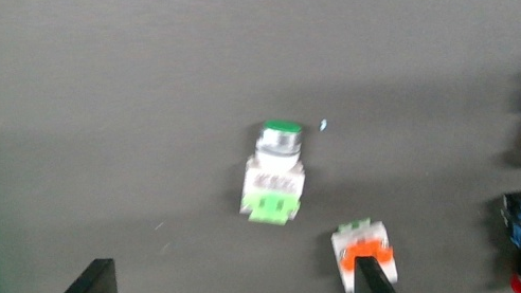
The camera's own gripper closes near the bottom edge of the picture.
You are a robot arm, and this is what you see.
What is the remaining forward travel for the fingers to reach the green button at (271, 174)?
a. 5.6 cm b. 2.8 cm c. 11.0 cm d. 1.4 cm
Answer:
c.
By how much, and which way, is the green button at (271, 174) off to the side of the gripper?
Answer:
1.6 cm right
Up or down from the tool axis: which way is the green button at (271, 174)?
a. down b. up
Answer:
b.
